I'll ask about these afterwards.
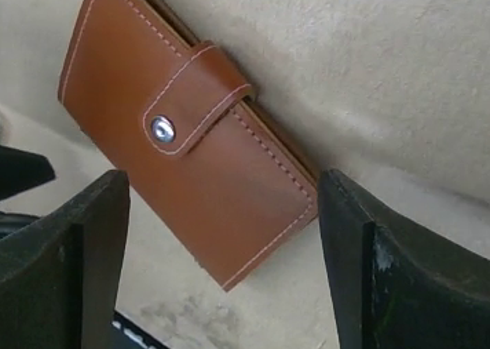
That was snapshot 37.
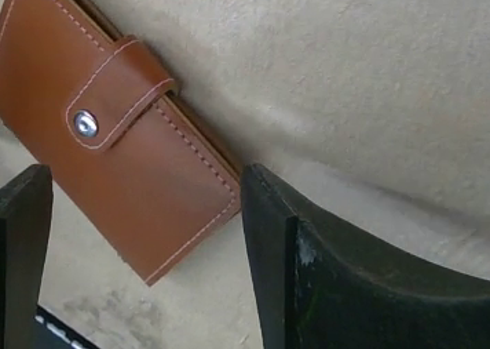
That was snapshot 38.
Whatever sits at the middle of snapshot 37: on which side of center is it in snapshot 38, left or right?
left
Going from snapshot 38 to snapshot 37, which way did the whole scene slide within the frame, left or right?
right
